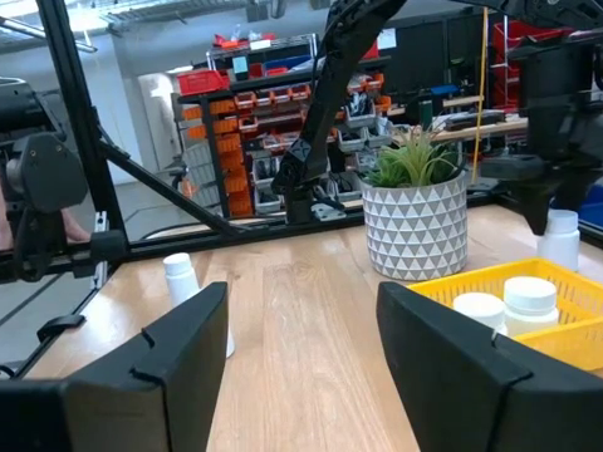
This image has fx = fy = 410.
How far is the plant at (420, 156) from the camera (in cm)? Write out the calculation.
True size: about 9.5 cm
Endpoints: (378, 159), (456, 154)
Size in pixels = sqrt((456 - 378)^2 + (159 - 154)^2) = 78 px
Depth = focal length * true size / size in pixels = 410 * 9.5 / 78 = 49.9 cm
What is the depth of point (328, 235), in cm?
75.2
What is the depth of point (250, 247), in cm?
76.7
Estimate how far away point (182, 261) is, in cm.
54.7
